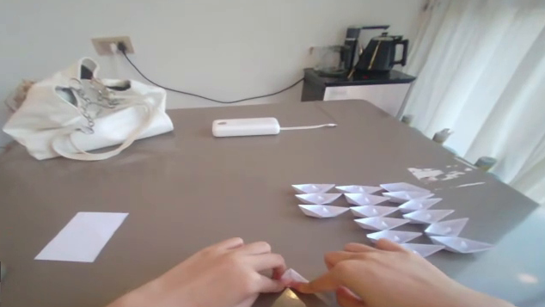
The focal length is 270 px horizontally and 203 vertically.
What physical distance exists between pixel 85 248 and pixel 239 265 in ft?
0.712

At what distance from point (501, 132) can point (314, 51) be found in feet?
2.893

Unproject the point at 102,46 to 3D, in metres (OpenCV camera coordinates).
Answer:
(-0.715, -0.580, 1.266)

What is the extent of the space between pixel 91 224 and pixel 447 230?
45.2 cm

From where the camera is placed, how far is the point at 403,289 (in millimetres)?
175

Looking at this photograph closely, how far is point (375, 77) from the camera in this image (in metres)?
1.393

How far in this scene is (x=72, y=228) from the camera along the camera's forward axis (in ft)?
1.056

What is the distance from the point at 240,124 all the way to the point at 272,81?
2.783ft

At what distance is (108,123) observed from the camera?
0.578 m

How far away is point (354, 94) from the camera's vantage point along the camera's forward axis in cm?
228.2

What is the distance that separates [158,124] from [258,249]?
49.2 centimetres

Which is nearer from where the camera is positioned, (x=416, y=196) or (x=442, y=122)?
(x=416, y=196)

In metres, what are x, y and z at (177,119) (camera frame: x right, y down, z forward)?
(-0.243, -0.111, 0.731)

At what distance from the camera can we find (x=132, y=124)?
0.590 meters

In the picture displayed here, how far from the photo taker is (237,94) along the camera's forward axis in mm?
1396

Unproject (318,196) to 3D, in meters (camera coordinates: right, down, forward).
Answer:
(0.065, 0.082, 0.391)

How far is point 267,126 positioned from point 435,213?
0.403 m

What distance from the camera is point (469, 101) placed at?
4.399 ft

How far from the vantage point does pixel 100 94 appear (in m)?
0.570
